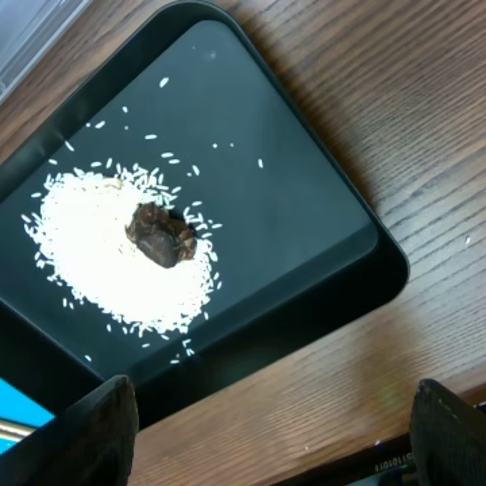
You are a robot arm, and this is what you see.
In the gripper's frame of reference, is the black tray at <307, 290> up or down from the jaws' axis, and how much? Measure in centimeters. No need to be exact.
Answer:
down by 8
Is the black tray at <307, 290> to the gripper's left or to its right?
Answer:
right
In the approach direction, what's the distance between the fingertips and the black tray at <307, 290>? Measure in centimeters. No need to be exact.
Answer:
18
